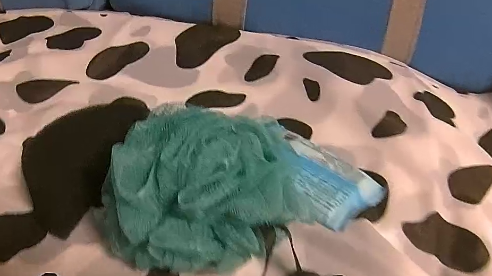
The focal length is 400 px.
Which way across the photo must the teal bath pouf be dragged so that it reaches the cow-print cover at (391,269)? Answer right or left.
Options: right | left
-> right
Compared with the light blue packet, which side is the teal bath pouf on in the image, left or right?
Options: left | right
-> left
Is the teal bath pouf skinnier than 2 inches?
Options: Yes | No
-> No
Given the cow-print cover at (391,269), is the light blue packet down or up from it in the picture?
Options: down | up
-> up
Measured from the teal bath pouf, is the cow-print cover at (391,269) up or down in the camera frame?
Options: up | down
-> down
